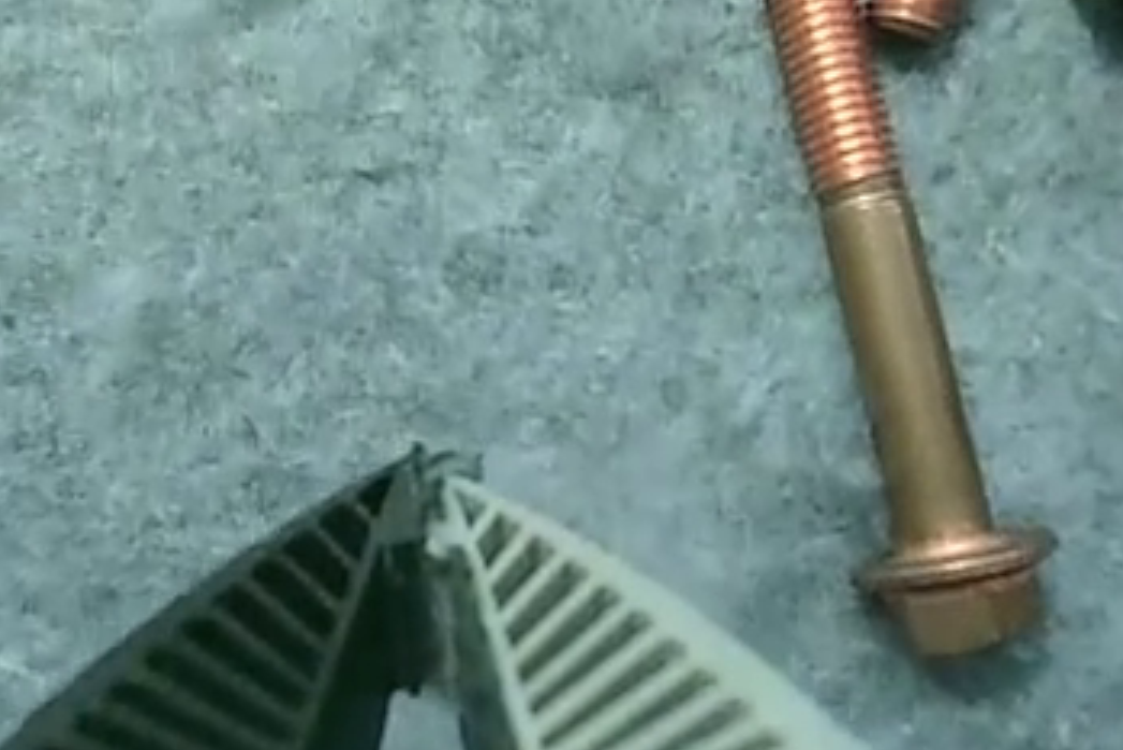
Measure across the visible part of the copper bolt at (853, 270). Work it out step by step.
True size: about 6.8 cm
Endpoints: (769, 25), (984, 649)
Size in the image = sqrt((984 - 769)^2 + (649 - 25)^2) = 660 px
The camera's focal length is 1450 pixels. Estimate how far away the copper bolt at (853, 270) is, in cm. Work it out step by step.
Distance from the camera = focal length * true size / size in the image = 1450 * 6.8 / 660 = 14.9 cm
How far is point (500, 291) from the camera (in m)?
0.162
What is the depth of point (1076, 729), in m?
0.153
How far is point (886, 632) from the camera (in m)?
0.156
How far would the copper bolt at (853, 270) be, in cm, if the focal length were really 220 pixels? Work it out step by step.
Distance from the camera = focal length * true size / size in the image = 220 * 6.8 / 660 = 2.3 cm
